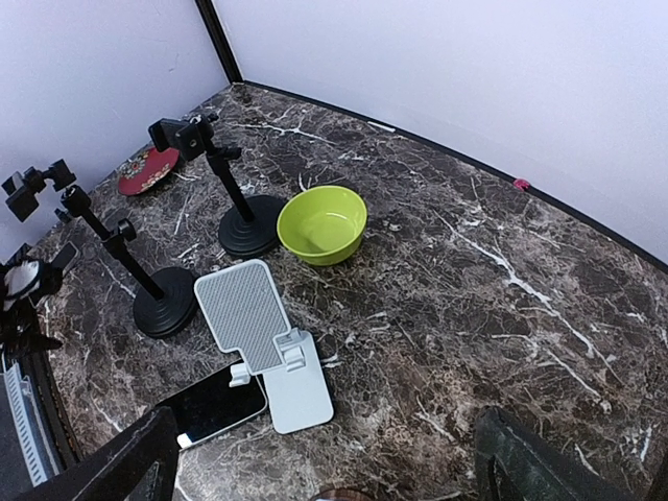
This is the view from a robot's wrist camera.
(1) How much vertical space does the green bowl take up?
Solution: roughly 5.1 centimeters
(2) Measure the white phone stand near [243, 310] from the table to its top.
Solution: roughly 16.0 centimeters
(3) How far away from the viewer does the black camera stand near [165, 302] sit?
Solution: roughly 45.5 centimeters
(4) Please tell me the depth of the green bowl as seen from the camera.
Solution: roughly 48.5 centimeters
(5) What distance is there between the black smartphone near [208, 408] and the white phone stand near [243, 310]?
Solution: roughly 16.9 centimeters
